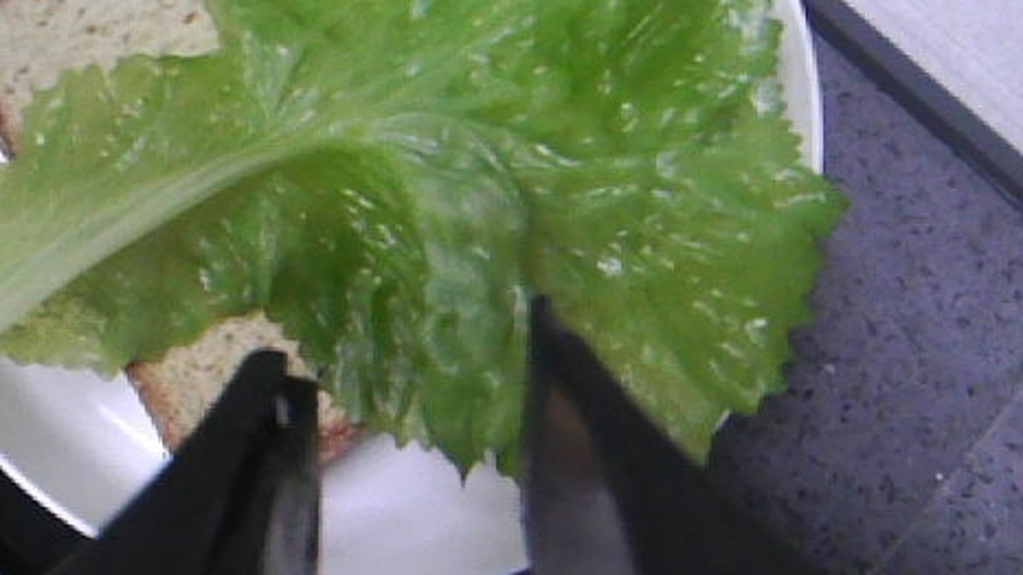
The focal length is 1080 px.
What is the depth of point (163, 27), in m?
0.21
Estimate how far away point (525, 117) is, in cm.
19.4
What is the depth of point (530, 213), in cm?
18.1
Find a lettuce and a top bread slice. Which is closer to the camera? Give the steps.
Lettuce: at (473, 99), depth ≈ 19.3 cm
Top bread slice: at (91, 9), depth ≈ 21.6 cm
Comparison: 19.3 < 21.6
Answer: lettuce
